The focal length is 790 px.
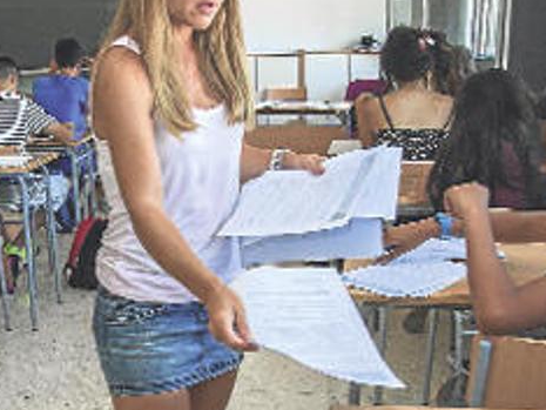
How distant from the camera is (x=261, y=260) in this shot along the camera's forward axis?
1.23m

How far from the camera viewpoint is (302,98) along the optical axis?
655 centimetres

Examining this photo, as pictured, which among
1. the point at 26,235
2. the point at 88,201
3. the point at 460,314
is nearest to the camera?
the point at 460,314

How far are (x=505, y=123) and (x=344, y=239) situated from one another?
1669 mm

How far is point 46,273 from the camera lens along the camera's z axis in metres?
4.26

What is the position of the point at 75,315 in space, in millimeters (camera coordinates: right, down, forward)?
(-929, 520, 3609)

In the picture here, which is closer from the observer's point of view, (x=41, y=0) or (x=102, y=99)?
(x=102, y=99)

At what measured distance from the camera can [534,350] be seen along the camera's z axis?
4.30ft

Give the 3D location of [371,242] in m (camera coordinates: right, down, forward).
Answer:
(0.14, 0.06, 1.20)

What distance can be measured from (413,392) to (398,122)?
4.08 feet

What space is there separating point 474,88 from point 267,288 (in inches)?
72.7

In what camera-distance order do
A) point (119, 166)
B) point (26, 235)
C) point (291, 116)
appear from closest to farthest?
point (119, 166), point (26, 235), point (291, 116)

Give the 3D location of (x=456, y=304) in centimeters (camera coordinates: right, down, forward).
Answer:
(41, 23, 190)

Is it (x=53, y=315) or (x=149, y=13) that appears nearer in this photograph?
(x=149, y=13)

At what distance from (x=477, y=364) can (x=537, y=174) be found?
1.54 metres

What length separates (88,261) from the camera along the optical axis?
12.6 ft

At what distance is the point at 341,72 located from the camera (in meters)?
8.21

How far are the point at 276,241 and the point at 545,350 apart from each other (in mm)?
463

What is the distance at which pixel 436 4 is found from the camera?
22.0 feet

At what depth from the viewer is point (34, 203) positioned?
3.85 m

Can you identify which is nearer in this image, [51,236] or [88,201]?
[51,236]

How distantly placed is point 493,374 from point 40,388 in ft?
6.50

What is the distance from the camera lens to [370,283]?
1833 millimetres
